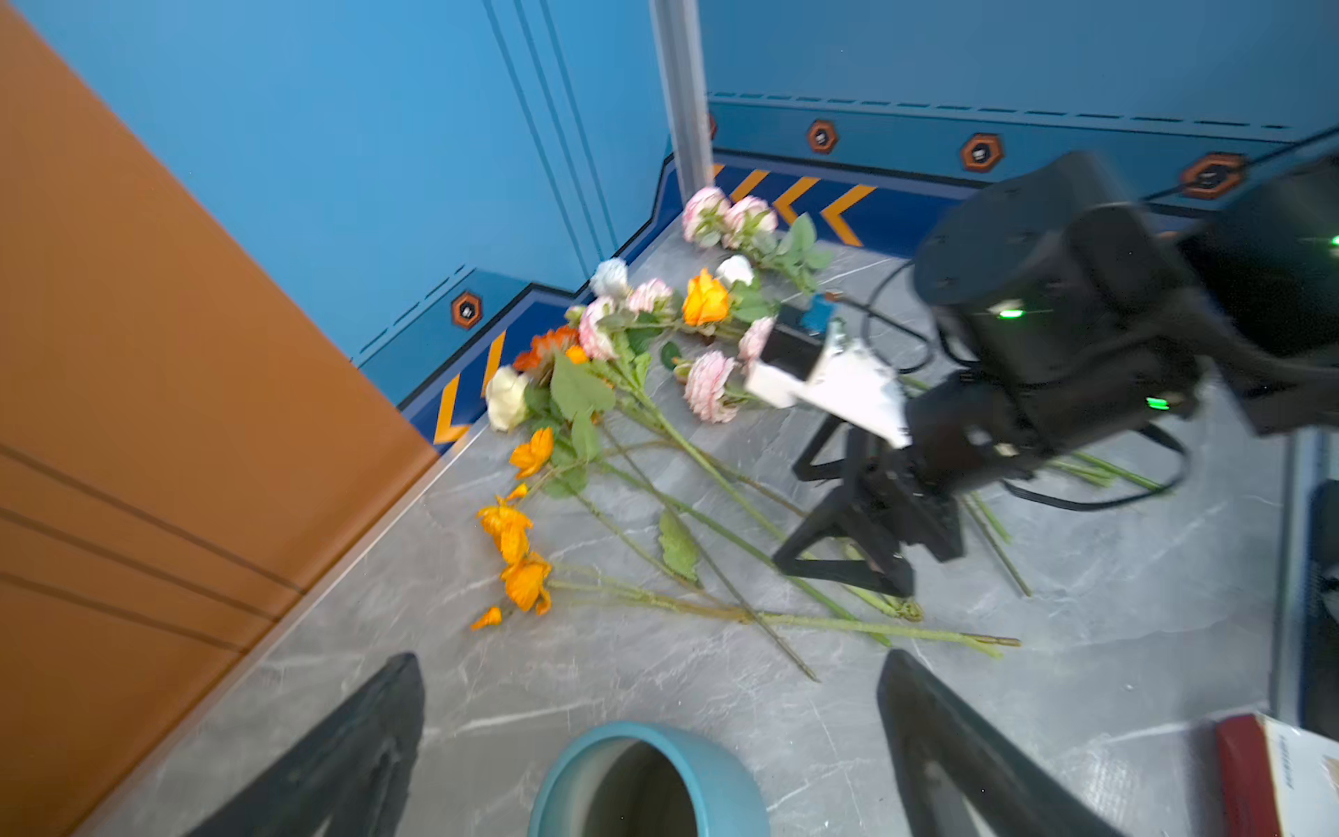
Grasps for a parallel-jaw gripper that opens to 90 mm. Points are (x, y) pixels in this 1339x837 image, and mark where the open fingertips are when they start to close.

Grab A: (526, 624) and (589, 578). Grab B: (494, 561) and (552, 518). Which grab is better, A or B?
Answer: B

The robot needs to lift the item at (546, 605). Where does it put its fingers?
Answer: [[502, 563], [542, 536]]

